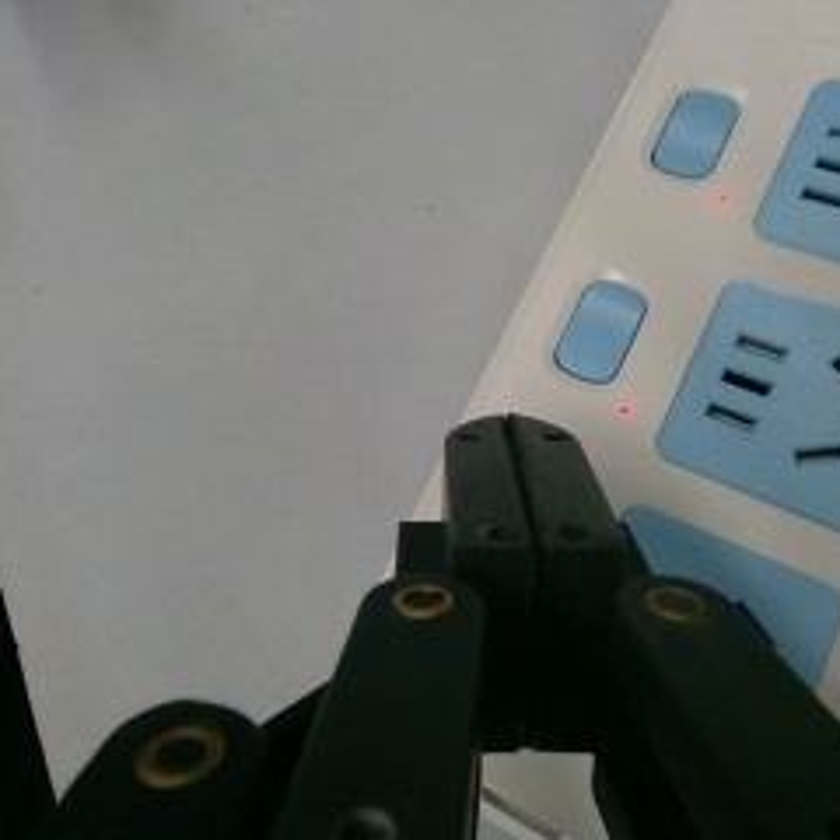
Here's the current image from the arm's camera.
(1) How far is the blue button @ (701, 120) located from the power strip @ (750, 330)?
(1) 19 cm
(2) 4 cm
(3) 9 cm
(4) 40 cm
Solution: 2
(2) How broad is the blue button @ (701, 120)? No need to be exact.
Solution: 1 cm
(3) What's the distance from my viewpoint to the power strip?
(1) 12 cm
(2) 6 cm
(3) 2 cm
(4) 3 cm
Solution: 1
